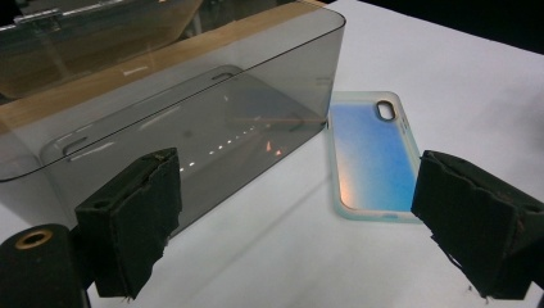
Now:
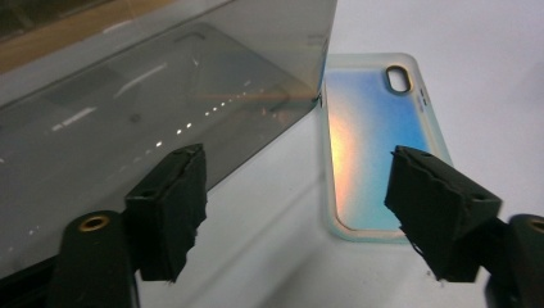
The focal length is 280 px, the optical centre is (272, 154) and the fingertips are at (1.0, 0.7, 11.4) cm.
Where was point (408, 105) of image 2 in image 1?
[394, 129]
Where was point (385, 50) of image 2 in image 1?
[376, 89]
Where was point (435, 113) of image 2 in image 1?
[413, 135]
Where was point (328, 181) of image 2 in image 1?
[334, 179]
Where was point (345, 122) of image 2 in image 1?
[346, 139]
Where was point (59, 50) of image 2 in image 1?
[126, 84]
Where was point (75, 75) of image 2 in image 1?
[140, 101]
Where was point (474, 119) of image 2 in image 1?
[443, 140]
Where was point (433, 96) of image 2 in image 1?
[411, 123]
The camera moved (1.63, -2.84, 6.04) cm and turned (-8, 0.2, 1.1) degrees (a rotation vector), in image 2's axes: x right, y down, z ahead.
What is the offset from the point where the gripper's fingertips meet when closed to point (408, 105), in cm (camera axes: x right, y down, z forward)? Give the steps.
Match in image 1: (394, 129)
Lens distortion: small
With the camera's turn undone = (394, 129) rotated by (8, -0.2, -1.1) degrees = (395, 86)
Disparity in y = 86 − 105 = -19 px
Pixels from centre = 86 − 154 = -68 px
Depth = (focal length × move down − pixels from centre × move ahead) ÷ disparity = (280 × (-2.84) − (-68) × 6.04) ÷ (-19) = (-795.2 − (-410.72)) ÷ (-19) = -384.48 ÷ (-19) = 20.2 cm
Right of the camera = (x − centre x) × depth ÷ focal length = (408 − 272) × 20.2 ÷ 280 = 9.8 cm
Down from the camera = (y − centre y) × depth ÷ focal length = (105 − 154) × 20.2 ÷ 280 = -3.5 cm
From the fingertips = (right, down, depth) − fingertips = (9.8, -3.5, 20.2) − (1.0, 0.7, 11.4) = (8.8, -4.2, 8.8) cm
Between the fingers? no
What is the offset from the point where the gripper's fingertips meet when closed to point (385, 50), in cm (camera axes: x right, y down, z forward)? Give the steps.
Match in image 1: (376, 89)
Lens distortion: small
With the camera's turn undone = (376, 89) rotated by (8, -0.2, -1.1) degrees = (378, 44)
Disparity in x = 378 − 385 = -7 px, too small to triangulate
Estimated depth ≈ 24.0 cm
Right of the camera = (x − centre x) × depth ÷ focal length = (385 − 272) × 24.0 ÷ 280 = 9.7 cm
Down from the camera = (y − centre y) × depth ÷ focal length = (50 − 154) × 24.0 ÷ 280 = -8.9 cm
From the fingertips = (right, down, depth) − fingertips = (9.7, -8.9, 24.0) − (1.0, 0.7, 11.4) = (8.7, -9.6, 12.6) cm
Between the fingers? no
